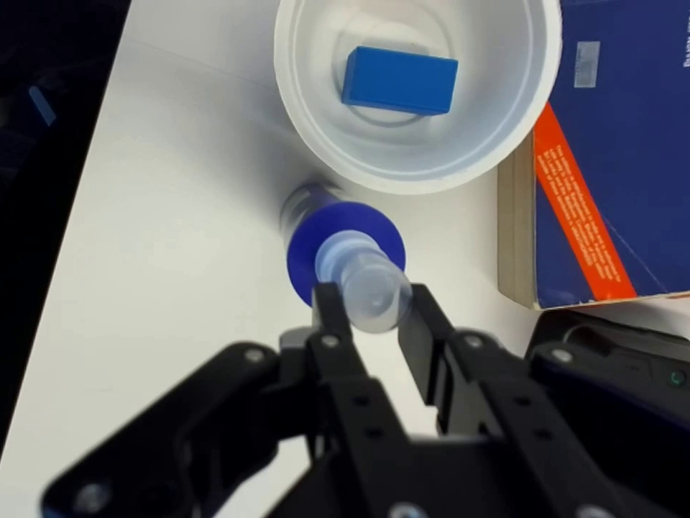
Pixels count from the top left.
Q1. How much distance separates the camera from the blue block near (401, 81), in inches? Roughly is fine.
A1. 12 in or so.

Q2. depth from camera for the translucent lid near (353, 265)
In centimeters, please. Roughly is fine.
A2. 18 cm.

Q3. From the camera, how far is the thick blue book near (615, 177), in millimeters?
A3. Roughly 320 mm from the viewpoint.

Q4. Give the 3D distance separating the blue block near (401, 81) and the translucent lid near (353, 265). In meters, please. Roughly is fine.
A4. Straight line: 0.17 m.

